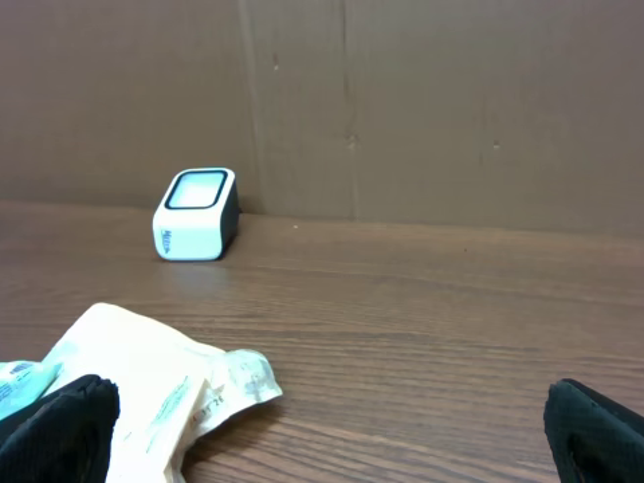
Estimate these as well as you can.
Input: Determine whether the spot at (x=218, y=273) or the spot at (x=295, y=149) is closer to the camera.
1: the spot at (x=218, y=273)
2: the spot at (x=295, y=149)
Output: 1
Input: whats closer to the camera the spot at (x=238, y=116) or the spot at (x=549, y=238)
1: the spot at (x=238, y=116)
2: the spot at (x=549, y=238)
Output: 2
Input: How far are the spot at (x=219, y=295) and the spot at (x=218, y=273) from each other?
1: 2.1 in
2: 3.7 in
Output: 1
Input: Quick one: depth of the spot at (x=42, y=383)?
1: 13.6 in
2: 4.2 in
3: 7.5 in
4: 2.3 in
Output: 1
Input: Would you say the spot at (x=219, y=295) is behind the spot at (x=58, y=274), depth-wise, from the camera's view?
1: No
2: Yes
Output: 1
